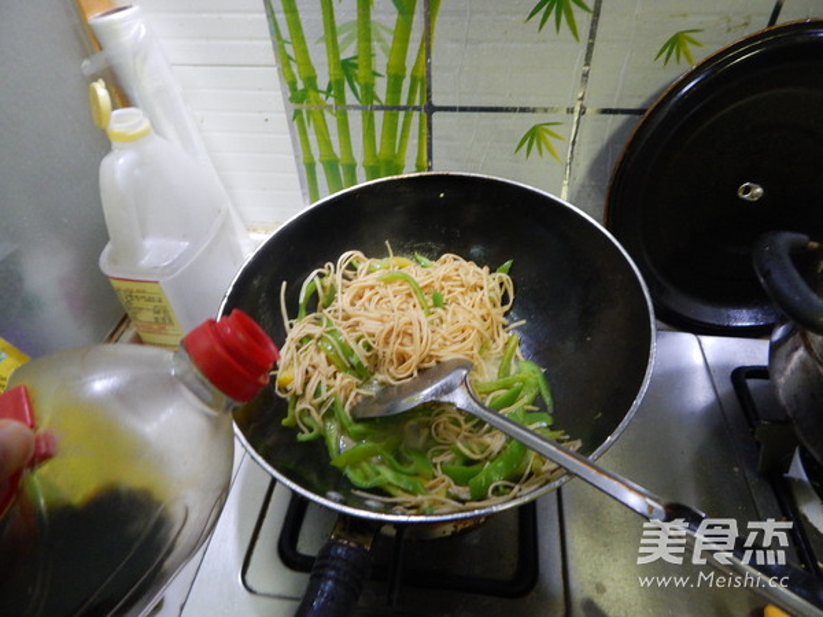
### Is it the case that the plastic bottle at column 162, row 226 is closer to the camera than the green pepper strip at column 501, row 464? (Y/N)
N

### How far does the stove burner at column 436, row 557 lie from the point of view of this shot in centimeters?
About 44.4 centimeters

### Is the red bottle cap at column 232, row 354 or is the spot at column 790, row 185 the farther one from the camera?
The spot at column 790, row 185

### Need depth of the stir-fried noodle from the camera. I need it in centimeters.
About 51.1 centimeters

